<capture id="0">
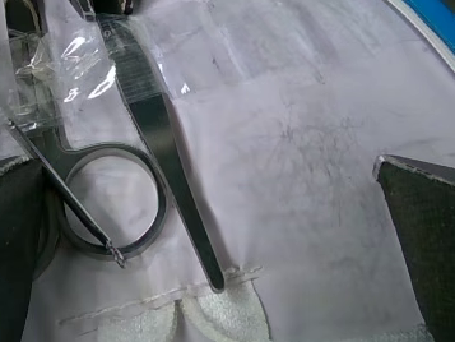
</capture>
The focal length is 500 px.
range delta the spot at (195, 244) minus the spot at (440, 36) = -0.034 m
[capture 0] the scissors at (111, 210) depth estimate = 0.099 m
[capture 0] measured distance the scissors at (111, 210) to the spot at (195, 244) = 0.019 m
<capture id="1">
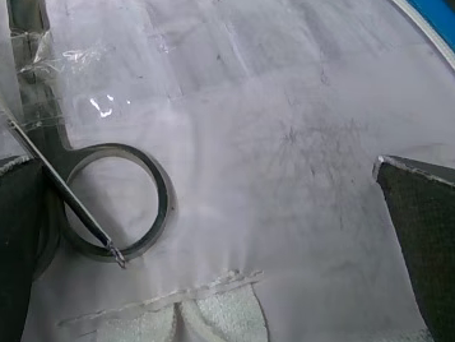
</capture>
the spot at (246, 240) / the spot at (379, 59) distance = 0.056 m
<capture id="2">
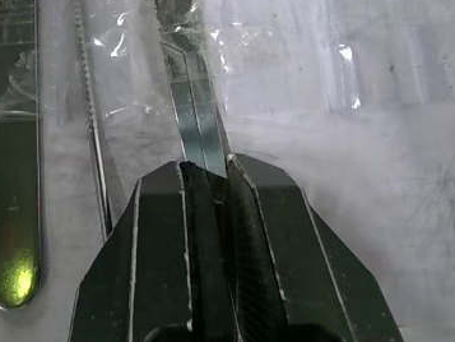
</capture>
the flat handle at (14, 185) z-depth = 0.096 m
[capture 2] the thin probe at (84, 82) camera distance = 0.101 m
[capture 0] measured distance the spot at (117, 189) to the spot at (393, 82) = 0.067 m
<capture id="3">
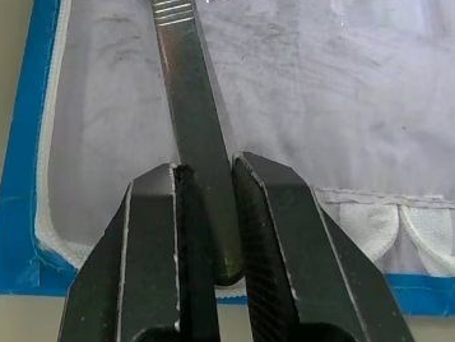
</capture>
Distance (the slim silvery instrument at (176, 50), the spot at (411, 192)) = 0.064 m
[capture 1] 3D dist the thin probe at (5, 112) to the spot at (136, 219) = 0.038 m
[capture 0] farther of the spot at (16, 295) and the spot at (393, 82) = The spot at (393, 82)
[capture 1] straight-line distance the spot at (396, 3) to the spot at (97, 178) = 0.088 m
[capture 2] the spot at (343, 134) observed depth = 0.109 m
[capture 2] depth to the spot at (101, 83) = 0.102 m
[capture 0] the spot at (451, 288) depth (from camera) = 0.083 m
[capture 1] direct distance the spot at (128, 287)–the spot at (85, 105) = 0.043 m
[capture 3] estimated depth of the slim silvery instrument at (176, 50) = 0.116 m
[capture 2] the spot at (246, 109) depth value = 0.106 m
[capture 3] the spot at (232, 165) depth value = 0.106 m
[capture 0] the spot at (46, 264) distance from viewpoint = 0.091 m
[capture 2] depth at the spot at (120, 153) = 0.100 m
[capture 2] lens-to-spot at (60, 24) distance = 0.102 m
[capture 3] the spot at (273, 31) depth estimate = 0.125 m
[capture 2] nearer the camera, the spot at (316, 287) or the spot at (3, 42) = The spot at (316, 287)
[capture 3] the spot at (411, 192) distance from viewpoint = 0.123 m
